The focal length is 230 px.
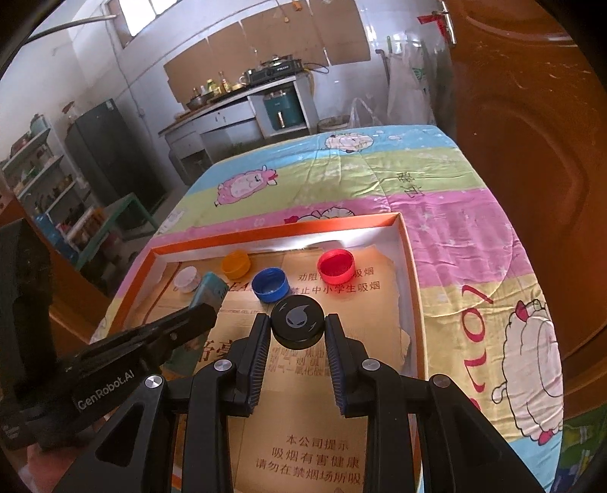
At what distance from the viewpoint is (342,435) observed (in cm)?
11.2

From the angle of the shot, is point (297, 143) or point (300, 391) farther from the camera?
point (297, 143)

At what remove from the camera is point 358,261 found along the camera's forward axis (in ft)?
0.637

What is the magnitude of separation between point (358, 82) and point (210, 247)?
1842 millimetres

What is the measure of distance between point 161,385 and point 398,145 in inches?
16.36

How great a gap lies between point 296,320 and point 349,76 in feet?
6.348

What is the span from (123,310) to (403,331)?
0.289 metres

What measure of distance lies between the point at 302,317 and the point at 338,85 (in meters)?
1.922

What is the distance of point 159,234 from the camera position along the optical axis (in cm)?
36.6

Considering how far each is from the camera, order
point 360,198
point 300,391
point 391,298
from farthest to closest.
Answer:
point 360,198
point 391,298
point 300,391

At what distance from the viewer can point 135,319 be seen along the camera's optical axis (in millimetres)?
225

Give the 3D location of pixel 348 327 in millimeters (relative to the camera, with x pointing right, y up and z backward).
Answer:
(35, -48, -158)

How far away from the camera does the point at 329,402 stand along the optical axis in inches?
5.05

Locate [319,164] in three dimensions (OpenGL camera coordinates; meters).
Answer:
(0.032, 0.149, -0.344)

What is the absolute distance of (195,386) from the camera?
0.065m

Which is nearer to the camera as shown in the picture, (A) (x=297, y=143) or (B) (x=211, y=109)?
(A) (x=297, y=143)

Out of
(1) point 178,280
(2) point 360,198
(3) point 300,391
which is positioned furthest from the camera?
(2) point 360,198

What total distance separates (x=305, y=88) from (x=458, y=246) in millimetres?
1593

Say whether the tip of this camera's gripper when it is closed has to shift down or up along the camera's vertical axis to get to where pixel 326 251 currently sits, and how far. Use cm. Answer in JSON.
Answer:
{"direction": "up", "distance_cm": 4.4}

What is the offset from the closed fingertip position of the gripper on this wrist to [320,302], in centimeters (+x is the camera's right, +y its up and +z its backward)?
(1.5, 0.3, -5.0)

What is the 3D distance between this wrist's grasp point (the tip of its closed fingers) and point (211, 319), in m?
0.065

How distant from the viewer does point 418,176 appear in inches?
10.23

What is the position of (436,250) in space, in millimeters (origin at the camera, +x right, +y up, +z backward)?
(122, 8, -182)

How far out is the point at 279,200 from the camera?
1.007 feet

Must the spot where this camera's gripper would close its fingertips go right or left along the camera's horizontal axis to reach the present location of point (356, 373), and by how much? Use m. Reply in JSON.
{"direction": "right", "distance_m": 0.019}

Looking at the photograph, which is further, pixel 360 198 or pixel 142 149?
pixel 142 149

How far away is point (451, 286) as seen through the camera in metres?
0.156
